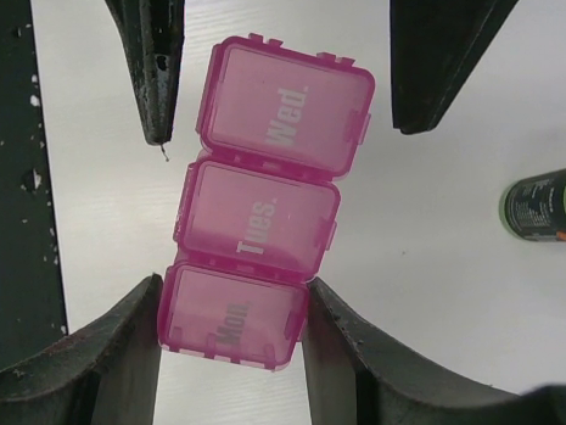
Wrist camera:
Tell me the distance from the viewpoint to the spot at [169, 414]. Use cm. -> 36.1
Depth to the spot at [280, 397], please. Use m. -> 0.365
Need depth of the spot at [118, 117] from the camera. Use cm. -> 37.5
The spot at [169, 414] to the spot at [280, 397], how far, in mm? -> 87
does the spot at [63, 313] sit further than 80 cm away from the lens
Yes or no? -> no
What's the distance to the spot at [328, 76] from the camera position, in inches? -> 4.5
